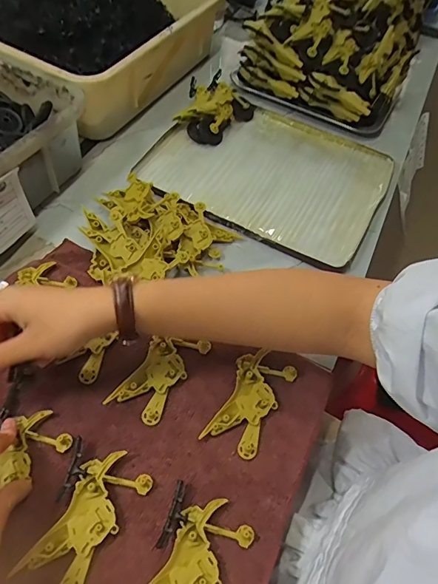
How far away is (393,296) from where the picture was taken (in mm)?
291

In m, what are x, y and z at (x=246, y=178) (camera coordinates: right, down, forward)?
(0.035, -0.148, 0.551)

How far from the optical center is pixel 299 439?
37.7 cm

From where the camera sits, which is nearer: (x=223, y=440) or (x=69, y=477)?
(x=69, y=477)

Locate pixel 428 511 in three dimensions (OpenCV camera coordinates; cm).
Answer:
(10.6, 11.2, 21.5)

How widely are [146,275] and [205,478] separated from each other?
20.3 centimetres

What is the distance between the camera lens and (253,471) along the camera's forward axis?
35.9 cm

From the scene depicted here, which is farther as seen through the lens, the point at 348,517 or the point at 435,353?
the point at 348,517

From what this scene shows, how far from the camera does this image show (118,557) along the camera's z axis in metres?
0.313

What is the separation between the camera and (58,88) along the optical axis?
19.22 inches

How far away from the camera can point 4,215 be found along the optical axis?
44.3cm

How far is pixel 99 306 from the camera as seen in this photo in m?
0.317

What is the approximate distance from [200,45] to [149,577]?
2.266ft

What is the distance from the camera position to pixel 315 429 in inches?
15.11

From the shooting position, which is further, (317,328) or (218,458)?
(218,458)

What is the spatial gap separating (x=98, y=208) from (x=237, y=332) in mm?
270

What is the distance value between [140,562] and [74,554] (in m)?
0.049

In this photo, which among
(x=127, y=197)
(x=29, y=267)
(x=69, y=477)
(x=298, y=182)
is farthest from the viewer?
(x=298, y=182)

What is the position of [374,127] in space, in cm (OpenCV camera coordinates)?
(22.7, -24.1, 62.1)

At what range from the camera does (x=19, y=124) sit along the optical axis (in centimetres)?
50.9

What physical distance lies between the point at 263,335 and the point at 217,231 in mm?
200

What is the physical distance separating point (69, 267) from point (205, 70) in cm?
44.3

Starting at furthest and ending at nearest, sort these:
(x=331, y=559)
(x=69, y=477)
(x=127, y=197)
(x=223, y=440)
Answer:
(x=127, y=197) → (x=223, y=440) → (x=69, y=477) → (x=331, y=559)
